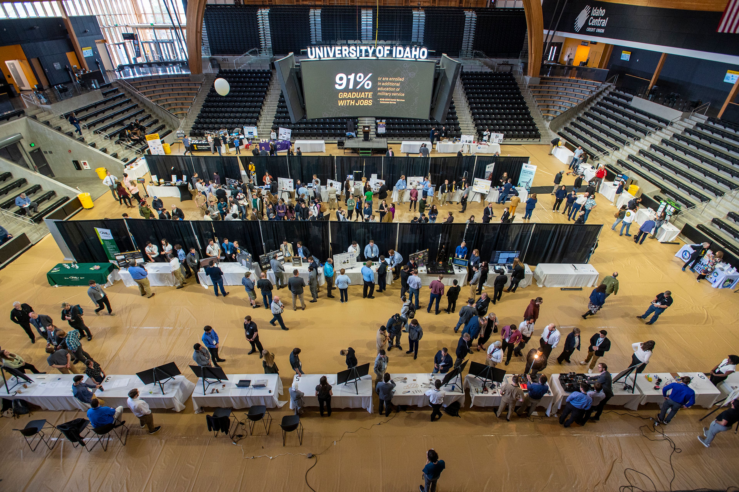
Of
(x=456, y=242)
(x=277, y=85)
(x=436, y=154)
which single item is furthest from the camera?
(x=277, y=85)

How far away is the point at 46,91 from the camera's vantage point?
2114 centimetres

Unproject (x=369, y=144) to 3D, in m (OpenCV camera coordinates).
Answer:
(-0.01, -6.43, 21.80)

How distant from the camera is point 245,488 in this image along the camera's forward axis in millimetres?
6277

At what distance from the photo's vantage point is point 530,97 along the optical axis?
27.8 meters

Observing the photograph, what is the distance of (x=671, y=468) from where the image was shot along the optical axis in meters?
6.64

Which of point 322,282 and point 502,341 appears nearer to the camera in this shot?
point 502,341

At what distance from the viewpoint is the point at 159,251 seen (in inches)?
475

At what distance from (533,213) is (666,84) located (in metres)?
16.6

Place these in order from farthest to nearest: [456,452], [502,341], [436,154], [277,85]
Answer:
[277,85]
[436,154]
[502,341]
[456,452]

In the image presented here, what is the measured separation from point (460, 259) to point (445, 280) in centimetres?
86

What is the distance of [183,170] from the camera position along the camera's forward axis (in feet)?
56.7

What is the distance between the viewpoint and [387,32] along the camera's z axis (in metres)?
29.5

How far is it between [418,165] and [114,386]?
1429 centimetres

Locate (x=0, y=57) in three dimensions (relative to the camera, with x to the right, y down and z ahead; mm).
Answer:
(-22870, -11671, 21250)

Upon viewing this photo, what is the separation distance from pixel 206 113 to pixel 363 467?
2729cm

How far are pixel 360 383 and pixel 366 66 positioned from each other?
7946 mm

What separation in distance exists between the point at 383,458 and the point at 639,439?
5.38 metres

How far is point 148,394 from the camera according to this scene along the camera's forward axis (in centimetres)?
738

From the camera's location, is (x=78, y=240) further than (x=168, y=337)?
Yes

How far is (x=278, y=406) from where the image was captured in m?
7.67

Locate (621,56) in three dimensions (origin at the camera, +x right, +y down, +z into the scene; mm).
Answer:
(19451, -14590, 26484)

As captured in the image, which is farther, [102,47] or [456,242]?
[102,47]
